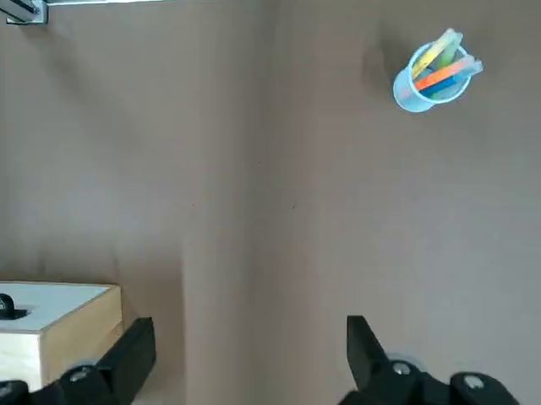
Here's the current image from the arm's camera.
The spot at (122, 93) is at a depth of sixty-three centimetres.
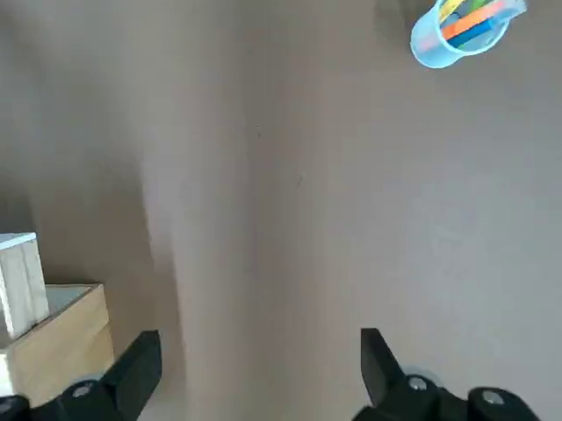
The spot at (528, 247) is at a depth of fifty-six centimetres.
